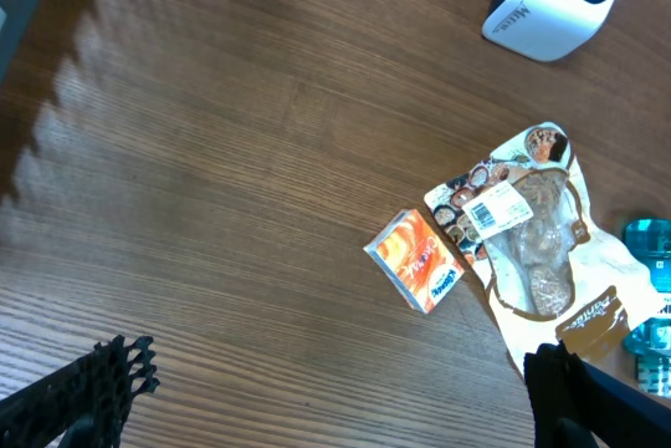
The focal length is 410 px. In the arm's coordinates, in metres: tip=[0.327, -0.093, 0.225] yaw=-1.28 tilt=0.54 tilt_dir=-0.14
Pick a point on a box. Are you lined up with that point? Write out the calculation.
Box: at (419, 258)
Going straight down, the gripper lands at: (256, 275)
Gap right in the image: about 0.128 m
Gap up in the image: about 0.015 m
Image right, in the arm's axes = (cos(yaw), sin(yaw)) = (cos(-1.28), sin(-1.28)) = (0.287, -0.958)
Image up, in the arm's axes = (-sin(yaw), cos(yaw)) = (0.958, 0.287)
Move = gap right * image right + gap up * image up = 0.128 * (0.287, -0.958) + 0.015 * (0.958, 0.287) = (0.051, -0.118) m
Goal = tip + move = (0.327, -0.093) + (0.051, -0.118) = (0.378, -0.211) m
Distance to move = sqrt(0.051^2 + (-0.118)^2) = 0.129 m
Lined up (within 0.02 m)? 0.129 >= 0.02, so no
